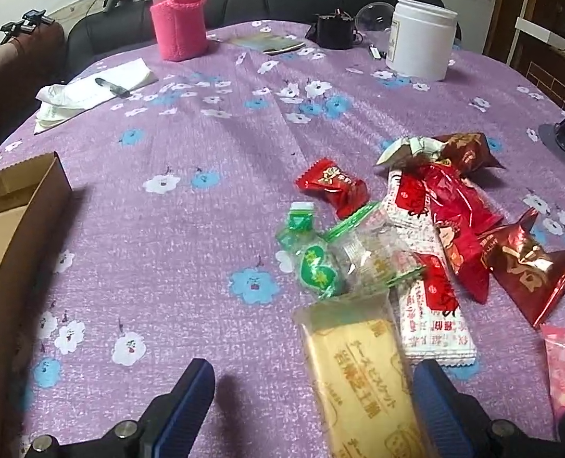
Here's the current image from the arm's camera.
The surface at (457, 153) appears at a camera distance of 199 millimeters.
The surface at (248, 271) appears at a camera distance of 161 millimeters.
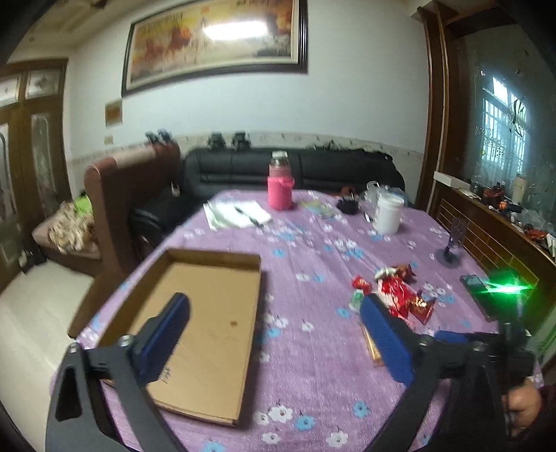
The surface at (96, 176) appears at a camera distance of 888 millimeters.
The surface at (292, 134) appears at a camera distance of 1676 millimeters.
